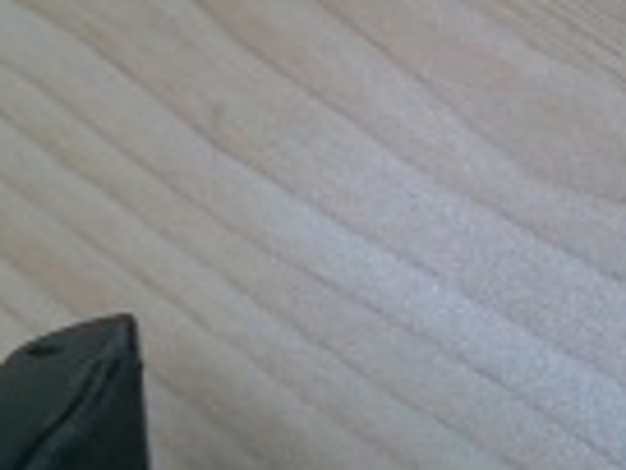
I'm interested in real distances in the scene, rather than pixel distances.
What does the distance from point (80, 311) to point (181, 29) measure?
4.4 centimetres

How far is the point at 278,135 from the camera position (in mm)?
131

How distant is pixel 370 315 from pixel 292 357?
0.034ft

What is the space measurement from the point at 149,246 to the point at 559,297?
5.0cm

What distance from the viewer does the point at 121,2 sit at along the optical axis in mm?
147

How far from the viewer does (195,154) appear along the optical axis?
0.13 meters

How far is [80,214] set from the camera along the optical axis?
0.13m

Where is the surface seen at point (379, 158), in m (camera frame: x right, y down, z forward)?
(0.009, -0.009, 0.127)

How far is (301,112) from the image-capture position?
133 mm

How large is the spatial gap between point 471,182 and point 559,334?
0.02 metres

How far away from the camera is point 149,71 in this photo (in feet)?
0.46

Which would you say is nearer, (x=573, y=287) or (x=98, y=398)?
(x=98, y=398)

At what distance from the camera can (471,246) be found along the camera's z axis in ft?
0.39

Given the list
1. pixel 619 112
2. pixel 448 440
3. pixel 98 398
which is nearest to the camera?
pixel 98 398

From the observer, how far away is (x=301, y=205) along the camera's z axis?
4.92 inches

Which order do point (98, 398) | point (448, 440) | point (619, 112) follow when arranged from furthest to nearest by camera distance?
1. point (619, 112)
2. point (448, 440)
3. point (98, 398)

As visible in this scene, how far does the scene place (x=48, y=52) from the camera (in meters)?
0.14

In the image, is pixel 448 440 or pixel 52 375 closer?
pixel 52 375

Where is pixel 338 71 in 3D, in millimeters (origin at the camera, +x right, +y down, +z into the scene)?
(4, -22, 136)

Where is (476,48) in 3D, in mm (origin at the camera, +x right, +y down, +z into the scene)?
(22, -25, 135)

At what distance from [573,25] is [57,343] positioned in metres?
0.08

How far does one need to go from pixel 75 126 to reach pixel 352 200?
3.9 cm

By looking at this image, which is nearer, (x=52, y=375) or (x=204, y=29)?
(x=52, y=375)
